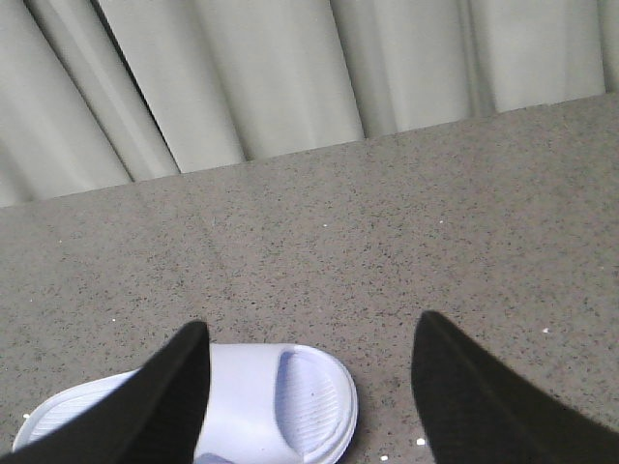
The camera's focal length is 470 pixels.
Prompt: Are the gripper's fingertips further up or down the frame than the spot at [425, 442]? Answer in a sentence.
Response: The gripper's fingertips are further up in the frame.

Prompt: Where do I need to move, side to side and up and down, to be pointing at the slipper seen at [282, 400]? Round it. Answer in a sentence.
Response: That's 2cm left and 15cm down.

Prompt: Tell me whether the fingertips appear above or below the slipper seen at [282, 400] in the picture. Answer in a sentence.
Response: The fingertips appear above the slipper seen at [282, 400] in the picture.

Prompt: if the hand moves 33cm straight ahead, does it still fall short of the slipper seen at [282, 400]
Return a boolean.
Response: false

